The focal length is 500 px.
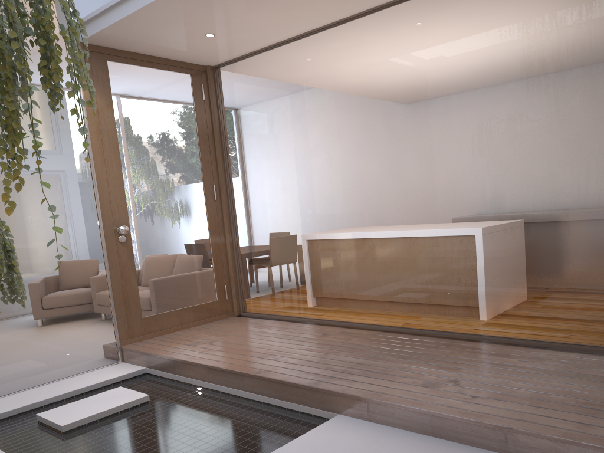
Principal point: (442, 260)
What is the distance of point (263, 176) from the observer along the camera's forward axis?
461 cm

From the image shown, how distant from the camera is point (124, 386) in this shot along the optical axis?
3722mm

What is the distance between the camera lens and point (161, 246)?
175 inches

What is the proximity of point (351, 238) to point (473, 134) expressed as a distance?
138 centimetres

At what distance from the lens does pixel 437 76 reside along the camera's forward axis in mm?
3459

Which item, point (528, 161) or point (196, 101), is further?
point (196, 101)

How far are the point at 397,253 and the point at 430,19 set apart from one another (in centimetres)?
169

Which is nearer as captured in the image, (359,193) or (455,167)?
(455,167)

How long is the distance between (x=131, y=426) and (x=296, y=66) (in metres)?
2.96

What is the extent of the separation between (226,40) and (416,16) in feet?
5.71

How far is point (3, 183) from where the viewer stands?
4.41 ft

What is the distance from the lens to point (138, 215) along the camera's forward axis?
4286 millimetres

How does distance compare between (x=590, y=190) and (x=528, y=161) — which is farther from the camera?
(x=528, y=161)

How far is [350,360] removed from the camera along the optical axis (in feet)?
10.9

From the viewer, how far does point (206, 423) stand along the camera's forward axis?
2.94 metres

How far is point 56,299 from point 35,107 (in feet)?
4.72

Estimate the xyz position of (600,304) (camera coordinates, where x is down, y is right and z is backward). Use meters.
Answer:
(0.27, 0.98, -3.05)

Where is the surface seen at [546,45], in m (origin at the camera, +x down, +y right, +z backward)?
(-1.30, 0.61, -3.01)

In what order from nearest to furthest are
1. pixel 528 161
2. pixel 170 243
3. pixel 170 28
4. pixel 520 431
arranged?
pixel 520 431 < pixel 528 161 < pixel 170 28 < pixel 170 243

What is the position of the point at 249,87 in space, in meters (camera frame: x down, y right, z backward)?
(-1.58, -1.80, -4.56)

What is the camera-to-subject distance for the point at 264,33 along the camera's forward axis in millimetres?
4030

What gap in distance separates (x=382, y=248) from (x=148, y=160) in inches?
90.1

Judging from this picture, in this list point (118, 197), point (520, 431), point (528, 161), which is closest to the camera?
point (520, 431)
